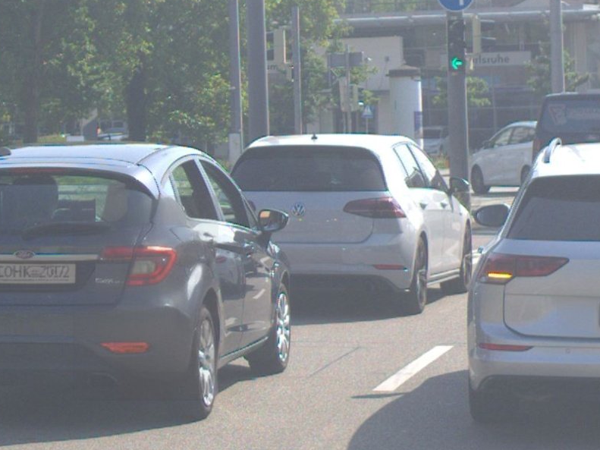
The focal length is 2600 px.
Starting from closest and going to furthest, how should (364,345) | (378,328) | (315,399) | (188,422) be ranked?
(188,422), (315,399), (364,345), (378,328)

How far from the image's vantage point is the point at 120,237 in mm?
12855

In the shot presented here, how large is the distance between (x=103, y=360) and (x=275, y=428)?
3.55 feet

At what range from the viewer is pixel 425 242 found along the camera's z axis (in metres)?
20.2

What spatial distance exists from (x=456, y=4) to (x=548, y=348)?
27.9m

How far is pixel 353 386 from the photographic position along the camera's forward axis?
1538cm

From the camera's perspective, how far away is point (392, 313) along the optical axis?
20.9m

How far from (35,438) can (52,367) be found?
0.37 metres

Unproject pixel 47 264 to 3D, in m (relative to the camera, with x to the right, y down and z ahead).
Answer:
(-1.26, 0.20, 12.98)

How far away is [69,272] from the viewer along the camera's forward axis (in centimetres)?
1298

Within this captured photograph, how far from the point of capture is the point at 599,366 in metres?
12.2

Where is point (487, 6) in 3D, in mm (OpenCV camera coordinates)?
(2898, -3354, 40205)

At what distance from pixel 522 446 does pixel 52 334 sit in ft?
7.78

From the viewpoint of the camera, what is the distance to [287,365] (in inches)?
617

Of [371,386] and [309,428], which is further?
[371,386]

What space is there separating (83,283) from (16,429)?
2.81 ft

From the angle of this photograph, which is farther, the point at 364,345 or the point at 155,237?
the point at 364,345

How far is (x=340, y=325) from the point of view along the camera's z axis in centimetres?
1967

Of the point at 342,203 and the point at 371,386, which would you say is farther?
the point at 342,203

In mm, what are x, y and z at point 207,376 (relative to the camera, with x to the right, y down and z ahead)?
(-466, 761, 13147)

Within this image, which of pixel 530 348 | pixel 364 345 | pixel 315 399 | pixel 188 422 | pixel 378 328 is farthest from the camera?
pixel 378 328

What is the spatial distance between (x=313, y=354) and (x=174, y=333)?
4.58 m

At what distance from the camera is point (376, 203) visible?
66.0 ft
